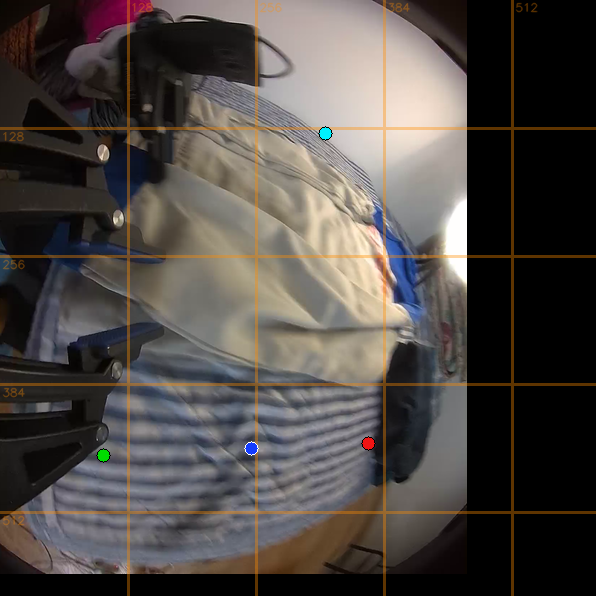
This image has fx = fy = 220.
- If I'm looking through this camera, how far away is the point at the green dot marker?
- About 12.1cm
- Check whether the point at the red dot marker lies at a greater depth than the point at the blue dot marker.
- Yes
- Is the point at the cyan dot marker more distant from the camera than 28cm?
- Yes
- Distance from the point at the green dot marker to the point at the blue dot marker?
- About 15.3cm
